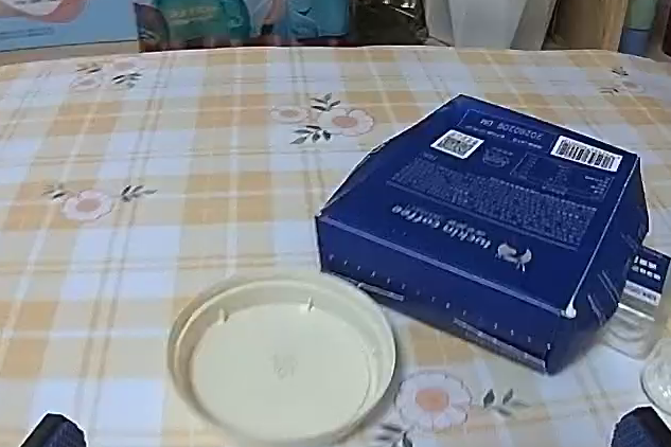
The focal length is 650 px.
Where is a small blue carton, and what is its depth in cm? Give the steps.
Position in the image: (493, 225)
Opposite edges: (358, 166), (626, 279)
Size in pixels = √((626 - 358)² + (279 - 166)²) = 291 px
Real size ≈ 13.7 cm
Distance = focal length · real size / size in pixels = 650 · 13.7 / 291 = 30.6 cm
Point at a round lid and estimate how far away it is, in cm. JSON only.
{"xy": [286, 363], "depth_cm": 26.7}
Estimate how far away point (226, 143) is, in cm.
40.6
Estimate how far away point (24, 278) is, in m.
0.298
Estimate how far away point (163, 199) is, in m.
0.355
